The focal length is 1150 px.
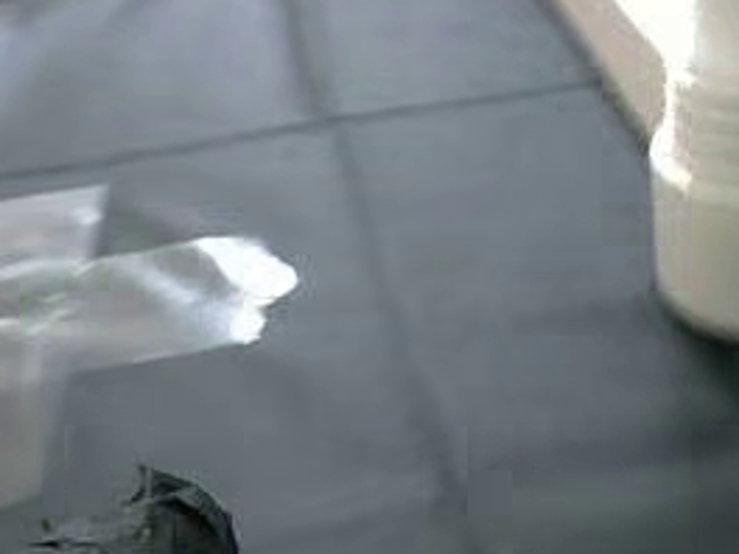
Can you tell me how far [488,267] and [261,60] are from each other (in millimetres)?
169

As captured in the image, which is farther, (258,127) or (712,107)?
(258,127)

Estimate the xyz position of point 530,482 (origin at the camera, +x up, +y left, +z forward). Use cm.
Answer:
(-3.6, -2.8, 19.2)

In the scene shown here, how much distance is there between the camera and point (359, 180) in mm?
306

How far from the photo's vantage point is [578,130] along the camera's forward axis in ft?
1.037

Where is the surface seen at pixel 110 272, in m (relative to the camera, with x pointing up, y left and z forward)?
(0.000, 0.060, 0.281)

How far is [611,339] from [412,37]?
20.0 centimetres

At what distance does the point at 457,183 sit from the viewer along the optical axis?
29.6 cm

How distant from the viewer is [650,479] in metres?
0.187

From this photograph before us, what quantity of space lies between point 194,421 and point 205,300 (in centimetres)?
4.5

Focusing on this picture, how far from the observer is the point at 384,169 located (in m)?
0.311

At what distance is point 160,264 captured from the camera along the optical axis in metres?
0.280

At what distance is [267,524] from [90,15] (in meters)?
0.325

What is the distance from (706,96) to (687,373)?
0.052 metres

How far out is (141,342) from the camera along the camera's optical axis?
251 millimetres

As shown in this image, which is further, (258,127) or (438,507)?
(258,127)

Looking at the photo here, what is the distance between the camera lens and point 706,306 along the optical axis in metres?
0.221

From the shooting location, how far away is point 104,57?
0.422 metres

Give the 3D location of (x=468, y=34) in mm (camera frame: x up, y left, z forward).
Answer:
(82, -35, 393)

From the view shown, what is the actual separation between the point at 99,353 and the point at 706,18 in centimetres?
14.2

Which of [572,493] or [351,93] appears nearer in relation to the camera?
[572,493]
